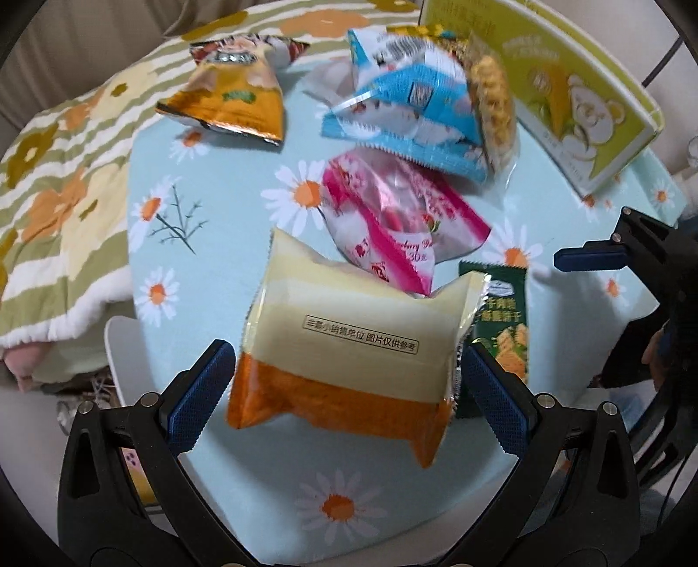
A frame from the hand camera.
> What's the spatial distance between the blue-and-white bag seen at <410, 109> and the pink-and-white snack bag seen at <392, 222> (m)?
Looks like 0.064 metres.
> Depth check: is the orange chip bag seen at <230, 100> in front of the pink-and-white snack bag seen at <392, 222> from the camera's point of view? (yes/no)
No
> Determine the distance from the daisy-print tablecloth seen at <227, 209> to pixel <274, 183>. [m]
About 0.038 metres.
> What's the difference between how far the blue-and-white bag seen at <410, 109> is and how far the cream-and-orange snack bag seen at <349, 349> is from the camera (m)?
My estimate is 0.026 metres.
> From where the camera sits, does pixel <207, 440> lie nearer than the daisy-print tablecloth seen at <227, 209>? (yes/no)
Yes
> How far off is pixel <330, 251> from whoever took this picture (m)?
Somewhere near 0.163 metres.
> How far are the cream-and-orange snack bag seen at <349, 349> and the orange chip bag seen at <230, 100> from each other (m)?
Close to 0.195 metres.
